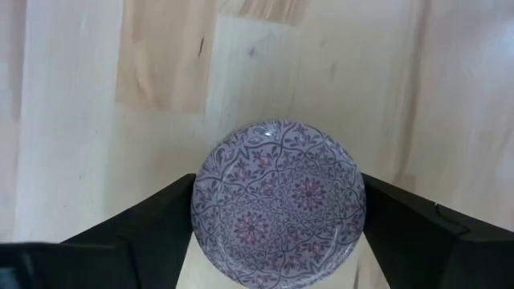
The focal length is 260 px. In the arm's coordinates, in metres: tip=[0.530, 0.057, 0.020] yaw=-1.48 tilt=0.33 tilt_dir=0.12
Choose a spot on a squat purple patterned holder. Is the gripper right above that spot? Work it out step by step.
Squat purple patterned holder: at (279, 200)
Going straight down, the gripper lands at: (280, 189)
Offset right in the picture ≈ -0.001 m
Offset up in the picture ≈ 0.000 m
Picture right, in the arm's axes = (cos(yaw), sin(yaw)) = (cos(-1.48), sin(-1.48)) = (0.091, -0.996)
Picture up, in the arm's axes = (-sin(yaw), cos(yaw)) = (0.996, 0.091)
Move = offset right × picture right + offset up × picture up = -0.001 × (0.091, -0.996) + 0.000 × (0.996, 0.091) = (0.000, 0.001) m
Goal = tip + move = (0.530, 0.057) + (0.000, 0.001) = (0.530, 0.058) m
Distance to move = √(0.000² + 0.001²) = 0.001 m
Lined up (within 0.02 m)? 0.001 < 0.02, so yes
